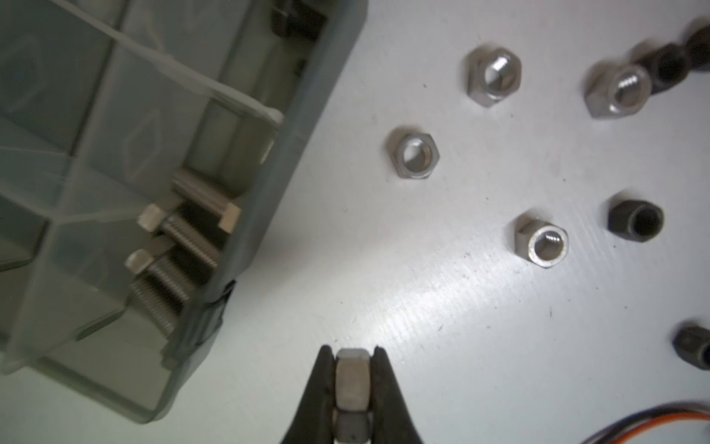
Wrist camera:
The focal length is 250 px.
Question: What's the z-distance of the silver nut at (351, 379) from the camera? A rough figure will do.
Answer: 7 centimeters

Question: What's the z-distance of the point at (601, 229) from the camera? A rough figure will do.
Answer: 15 centimeters

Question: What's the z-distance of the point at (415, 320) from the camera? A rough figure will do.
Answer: 16 centimeters

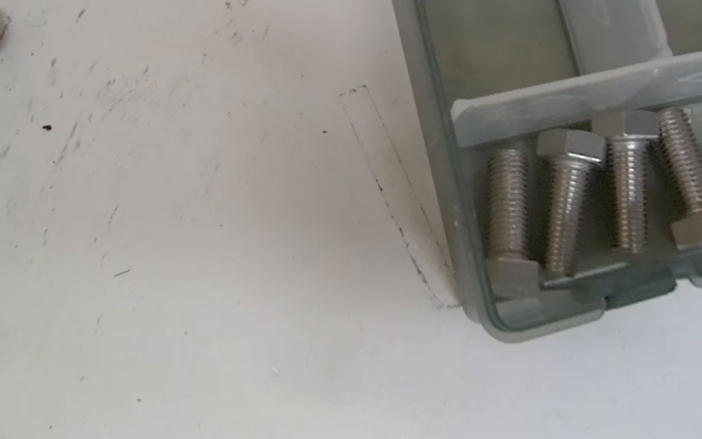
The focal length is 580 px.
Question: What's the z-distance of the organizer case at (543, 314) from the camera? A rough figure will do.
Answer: 17 centimeters

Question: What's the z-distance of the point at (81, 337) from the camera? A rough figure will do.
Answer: 21 centimeters

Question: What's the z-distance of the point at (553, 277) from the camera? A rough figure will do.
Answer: 21 centimeters

